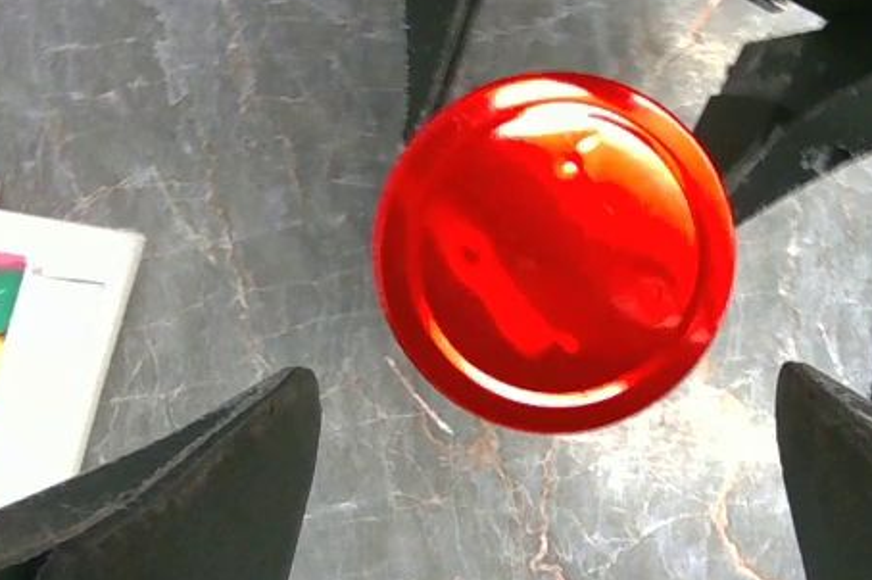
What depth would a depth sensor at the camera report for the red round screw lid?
About 14.0 cm.

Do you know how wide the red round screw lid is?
Somewhere near 6.0 cm.

